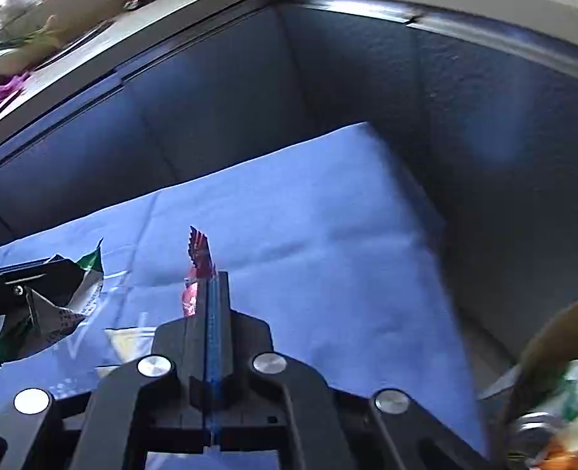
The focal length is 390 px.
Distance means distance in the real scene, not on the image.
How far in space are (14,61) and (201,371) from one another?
1.127 m

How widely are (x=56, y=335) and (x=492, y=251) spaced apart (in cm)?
66.9

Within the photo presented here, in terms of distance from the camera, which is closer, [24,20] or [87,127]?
[87,127]

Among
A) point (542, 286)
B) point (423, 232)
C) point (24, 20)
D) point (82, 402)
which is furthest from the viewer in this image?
point (24, 20)

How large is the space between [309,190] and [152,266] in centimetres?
15.7

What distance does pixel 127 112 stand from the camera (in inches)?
27.68

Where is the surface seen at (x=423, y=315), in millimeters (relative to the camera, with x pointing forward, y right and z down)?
(243, 90, 54)

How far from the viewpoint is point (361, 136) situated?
1.219ft

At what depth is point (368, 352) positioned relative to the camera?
0.770ft

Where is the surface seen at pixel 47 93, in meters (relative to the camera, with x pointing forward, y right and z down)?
(0.589, -0.445, -0.261)

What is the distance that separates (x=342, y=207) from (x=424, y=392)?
16.2 cm

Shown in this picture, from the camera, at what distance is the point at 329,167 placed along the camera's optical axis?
0.354 m

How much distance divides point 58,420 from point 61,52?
1.036 metres

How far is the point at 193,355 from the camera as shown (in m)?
0.088

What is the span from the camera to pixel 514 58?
14.67 inches

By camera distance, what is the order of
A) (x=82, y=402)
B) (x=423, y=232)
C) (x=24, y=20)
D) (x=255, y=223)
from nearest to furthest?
(x=82, y=402) < (x=423, y=232) < (x=255, y=223) < (x=24, y=20)

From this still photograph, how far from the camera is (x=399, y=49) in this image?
21.20 inches

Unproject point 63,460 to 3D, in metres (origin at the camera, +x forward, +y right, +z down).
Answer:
(0.060, -0.042, 0.048)

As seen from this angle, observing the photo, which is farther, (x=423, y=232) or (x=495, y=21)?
(x=495, y=21)

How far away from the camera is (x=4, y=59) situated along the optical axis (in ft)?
2.544

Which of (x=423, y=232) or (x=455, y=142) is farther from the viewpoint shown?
(x=455, y=142)

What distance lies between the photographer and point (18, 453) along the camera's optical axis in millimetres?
47

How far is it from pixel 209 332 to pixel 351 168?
0.273 meters
